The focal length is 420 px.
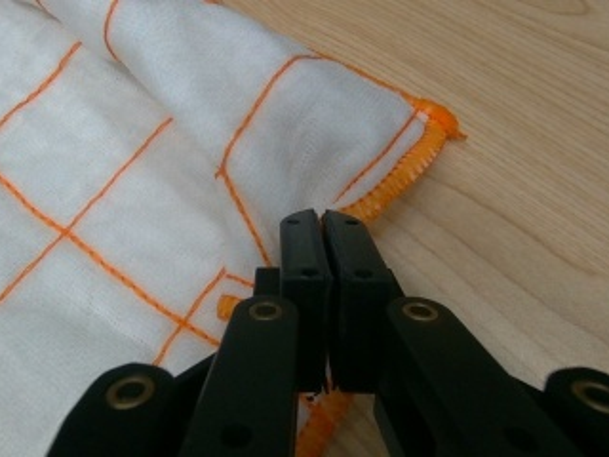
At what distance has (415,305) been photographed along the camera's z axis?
0.241 feet

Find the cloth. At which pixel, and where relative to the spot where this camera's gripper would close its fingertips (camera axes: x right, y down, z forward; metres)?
[65,143], offset (-0.078, -0.033, 0.014)

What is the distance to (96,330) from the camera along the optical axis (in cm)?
10.5

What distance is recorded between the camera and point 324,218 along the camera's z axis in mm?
97

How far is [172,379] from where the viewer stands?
0.059 m

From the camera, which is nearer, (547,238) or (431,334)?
(431,334)

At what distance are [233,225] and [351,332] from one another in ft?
0.148

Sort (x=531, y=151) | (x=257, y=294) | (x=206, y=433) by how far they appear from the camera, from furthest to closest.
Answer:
(x=531, y=151) > (x=257, y=294) > (x=206, y=433)

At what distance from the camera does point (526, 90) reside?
5.69 inches

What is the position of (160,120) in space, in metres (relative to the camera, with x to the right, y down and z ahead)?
(-0.047, -0.035, 0.131)

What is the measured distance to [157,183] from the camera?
12.3 centimetres

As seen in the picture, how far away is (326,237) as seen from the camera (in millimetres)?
93

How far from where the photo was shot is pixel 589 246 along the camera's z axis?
0.124 metres

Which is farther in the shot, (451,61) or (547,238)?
(451,61)

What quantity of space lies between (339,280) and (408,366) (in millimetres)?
19

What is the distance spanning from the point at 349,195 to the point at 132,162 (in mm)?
68

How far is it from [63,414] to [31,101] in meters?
0.100

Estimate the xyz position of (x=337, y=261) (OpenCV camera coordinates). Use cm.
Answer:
(0.6, 0.6, 8.1)
